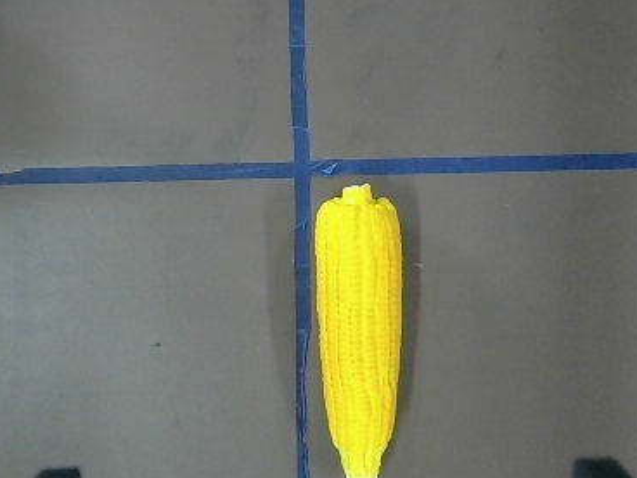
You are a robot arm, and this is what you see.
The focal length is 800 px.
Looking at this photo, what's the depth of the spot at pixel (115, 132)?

19.2 inches

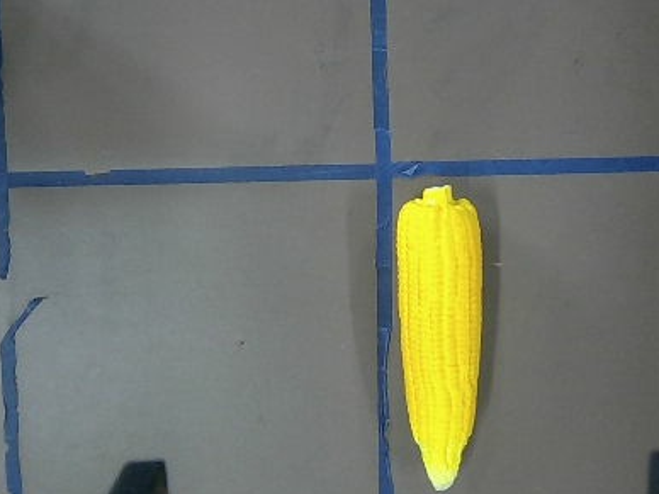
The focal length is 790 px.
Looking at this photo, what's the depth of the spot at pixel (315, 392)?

20.4 inches

